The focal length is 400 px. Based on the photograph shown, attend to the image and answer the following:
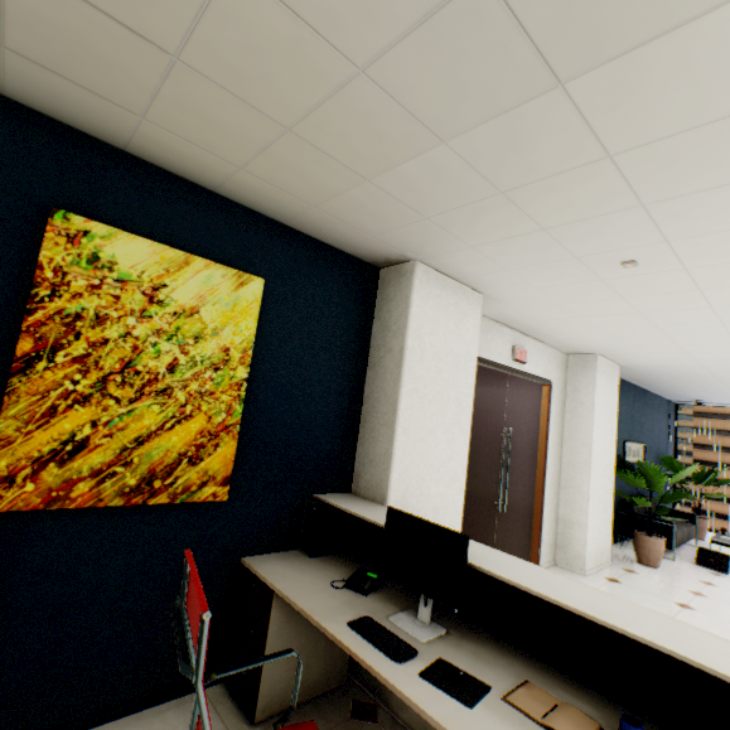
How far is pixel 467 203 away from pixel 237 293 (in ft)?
4.90

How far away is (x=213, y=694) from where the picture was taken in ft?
8.06

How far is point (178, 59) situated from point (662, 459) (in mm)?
11626

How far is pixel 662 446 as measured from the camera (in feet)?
32.3

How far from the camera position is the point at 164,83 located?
5.29 feet

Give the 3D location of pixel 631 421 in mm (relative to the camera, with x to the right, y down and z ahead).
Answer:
(5301, 1117, 8209)

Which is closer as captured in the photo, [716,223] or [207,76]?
[207,76]

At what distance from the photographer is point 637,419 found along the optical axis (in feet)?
27.9

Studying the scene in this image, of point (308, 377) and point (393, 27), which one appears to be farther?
point (308, 377)

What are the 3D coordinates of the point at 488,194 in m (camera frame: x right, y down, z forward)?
(0.66, -0.91, 2.14)

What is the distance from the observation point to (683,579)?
19.6 feet

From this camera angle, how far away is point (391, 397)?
3.13m

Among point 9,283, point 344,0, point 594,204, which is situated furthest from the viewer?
point 594,204

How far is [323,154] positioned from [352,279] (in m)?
1.35

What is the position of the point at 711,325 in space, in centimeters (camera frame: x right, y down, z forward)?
(329, -38, 390)

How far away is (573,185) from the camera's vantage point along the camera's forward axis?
1974 millimetres

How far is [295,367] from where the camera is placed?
291 centimetres

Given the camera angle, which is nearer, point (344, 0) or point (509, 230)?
point (344, 0)

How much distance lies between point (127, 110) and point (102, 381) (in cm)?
132

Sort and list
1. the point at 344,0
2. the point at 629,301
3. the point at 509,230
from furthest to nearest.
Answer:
the point at 629,301
the point at 509,230
the point at 344,0

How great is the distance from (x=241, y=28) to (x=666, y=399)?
468 inches

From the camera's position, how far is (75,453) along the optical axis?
2.00 meters

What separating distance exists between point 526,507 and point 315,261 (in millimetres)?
4400
